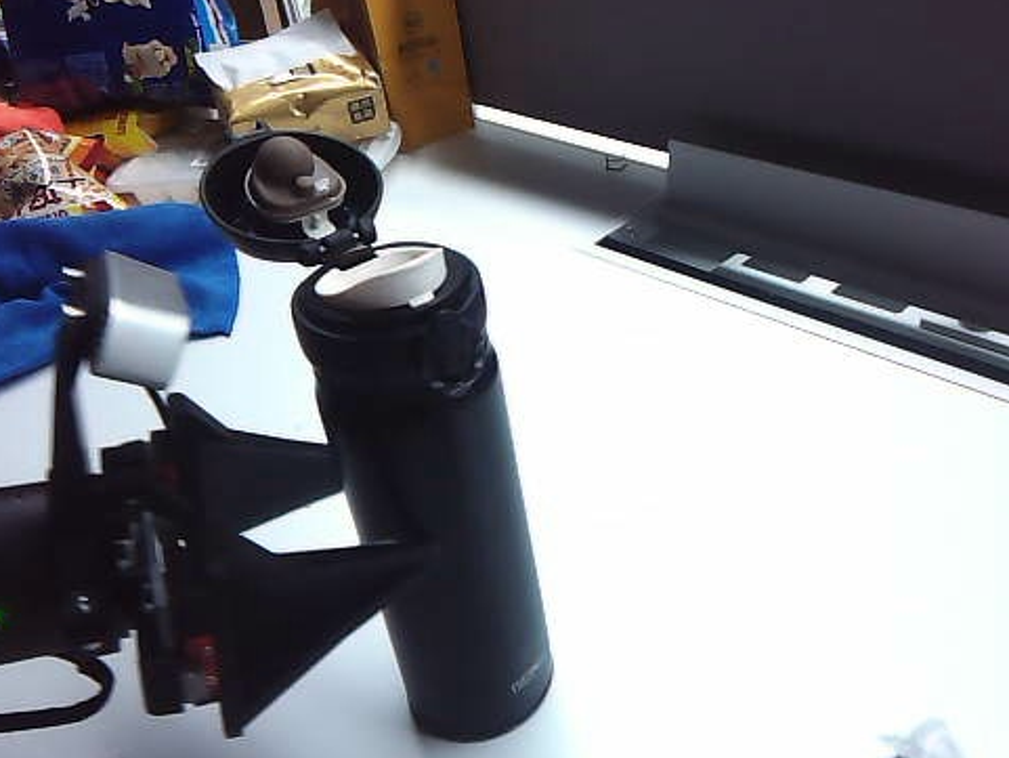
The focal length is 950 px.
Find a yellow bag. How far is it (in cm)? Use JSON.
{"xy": [393, 17], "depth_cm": 89.7}
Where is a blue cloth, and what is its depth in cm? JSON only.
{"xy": [47, 301], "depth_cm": 71.7}
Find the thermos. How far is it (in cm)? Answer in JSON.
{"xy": [456, 521], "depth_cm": 33.2}
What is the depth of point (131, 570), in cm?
30.6
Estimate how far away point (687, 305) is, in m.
0.669
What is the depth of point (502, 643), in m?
0.377
